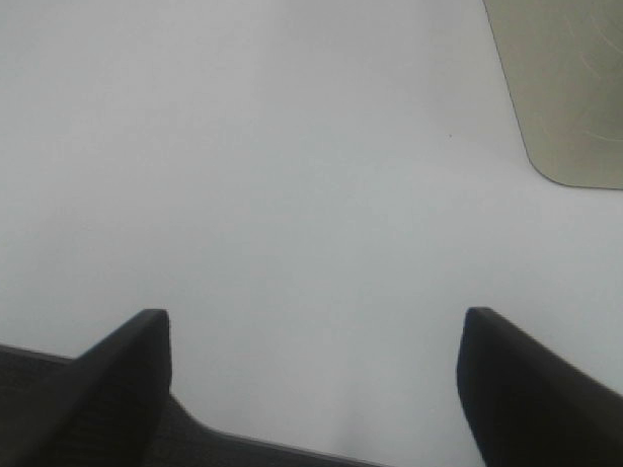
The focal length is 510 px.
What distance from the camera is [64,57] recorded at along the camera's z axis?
0.445 meters

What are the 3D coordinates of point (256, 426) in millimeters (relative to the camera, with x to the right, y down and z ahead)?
(-33, 118, 316)

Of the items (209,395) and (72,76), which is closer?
(209,395)

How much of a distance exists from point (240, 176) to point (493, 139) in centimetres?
22.9

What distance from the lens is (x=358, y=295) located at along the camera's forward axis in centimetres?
36.4

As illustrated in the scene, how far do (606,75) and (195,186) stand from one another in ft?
0.999

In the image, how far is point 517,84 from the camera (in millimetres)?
466

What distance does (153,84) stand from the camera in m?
0.440

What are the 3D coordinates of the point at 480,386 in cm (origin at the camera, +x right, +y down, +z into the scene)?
(3.6, 3.3, 11.0)

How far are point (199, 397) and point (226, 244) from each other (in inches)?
4.21

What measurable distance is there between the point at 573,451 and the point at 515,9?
0.479 m

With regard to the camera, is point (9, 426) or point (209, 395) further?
point (209, 395)

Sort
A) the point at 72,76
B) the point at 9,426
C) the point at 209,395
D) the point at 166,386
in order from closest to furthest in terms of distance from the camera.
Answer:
1. the point at 9,426
2. the point at 166,386
3. the point at 209,395
4. the point at 72,76

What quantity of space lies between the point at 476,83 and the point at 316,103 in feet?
0.529

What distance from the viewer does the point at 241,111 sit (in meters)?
0.436

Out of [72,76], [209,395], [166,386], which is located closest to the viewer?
[166,386]

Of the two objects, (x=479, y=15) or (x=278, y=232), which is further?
(x=479, y=15)

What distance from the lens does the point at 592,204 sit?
427mm

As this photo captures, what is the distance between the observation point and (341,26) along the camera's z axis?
19.88 inches

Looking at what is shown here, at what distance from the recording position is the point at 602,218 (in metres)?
0.420

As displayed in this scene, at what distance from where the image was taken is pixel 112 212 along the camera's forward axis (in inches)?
14.78

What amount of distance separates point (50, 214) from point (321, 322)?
0.210m

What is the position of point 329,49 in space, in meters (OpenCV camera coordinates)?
(0.018, -0.179, 0.487)
